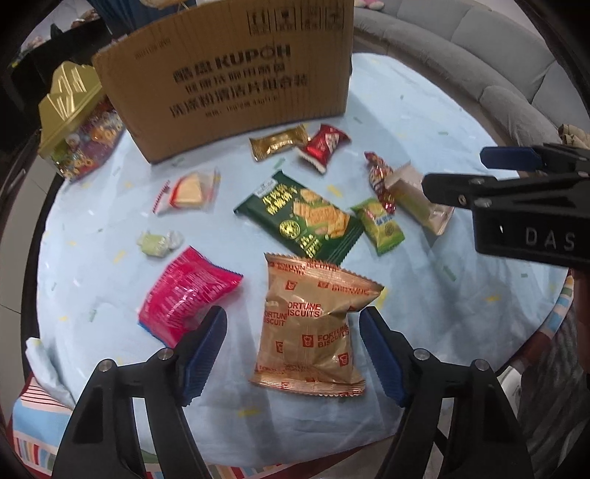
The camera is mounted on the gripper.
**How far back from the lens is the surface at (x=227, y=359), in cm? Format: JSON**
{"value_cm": 13.3}

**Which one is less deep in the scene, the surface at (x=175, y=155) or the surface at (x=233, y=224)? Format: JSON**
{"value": "surface at (x=233, y=224)"}

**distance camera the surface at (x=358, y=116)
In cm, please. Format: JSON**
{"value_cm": 22.6}

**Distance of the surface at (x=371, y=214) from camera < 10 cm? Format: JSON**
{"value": false}

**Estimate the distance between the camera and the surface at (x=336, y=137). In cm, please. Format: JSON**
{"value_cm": 18.8}

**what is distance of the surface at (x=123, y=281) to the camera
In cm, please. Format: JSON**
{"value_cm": 15.8}

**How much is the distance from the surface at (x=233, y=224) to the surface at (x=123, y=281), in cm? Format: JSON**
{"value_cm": 11.4}

